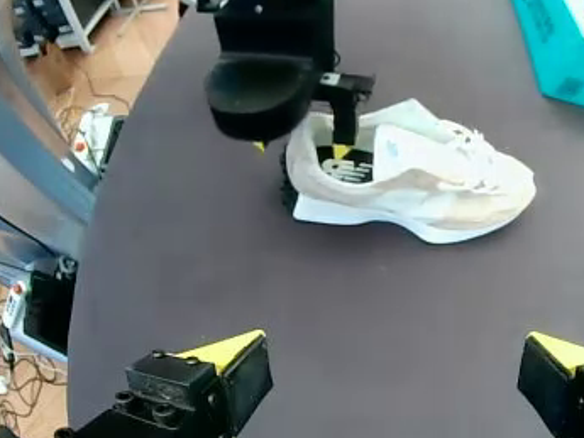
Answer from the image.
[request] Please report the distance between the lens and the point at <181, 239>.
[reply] Around 412 mm
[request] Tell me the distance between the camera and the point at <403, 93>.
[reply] Around 463 mm
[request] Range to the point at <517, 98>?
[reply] Around 448 mm
